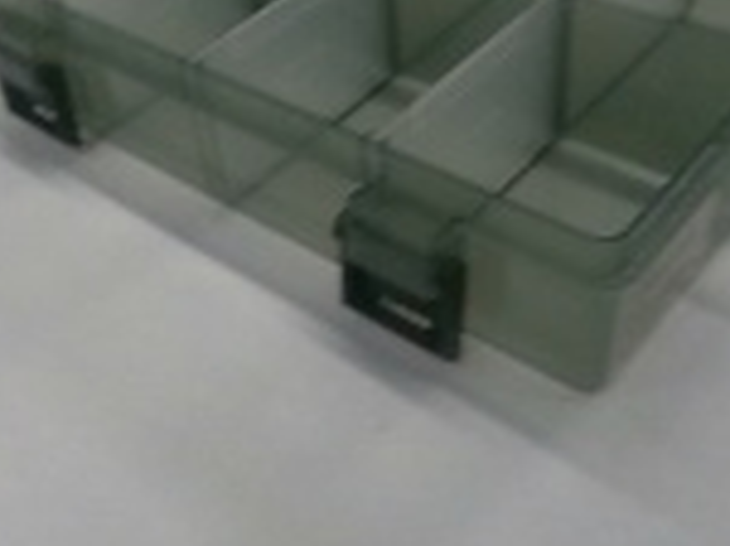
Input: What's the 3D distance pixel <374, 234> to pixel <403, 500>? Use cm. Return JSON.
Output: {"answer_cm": 4.8}
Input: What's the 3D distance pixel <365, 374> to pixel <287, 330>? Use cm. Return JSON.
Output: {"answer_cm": 2.0}
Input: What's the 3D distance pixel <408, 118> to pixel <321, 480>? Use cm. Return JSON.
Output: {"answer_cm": 6.8}
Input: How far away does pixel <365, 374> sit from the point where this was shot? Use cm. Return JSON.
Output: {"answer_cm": 20.8}
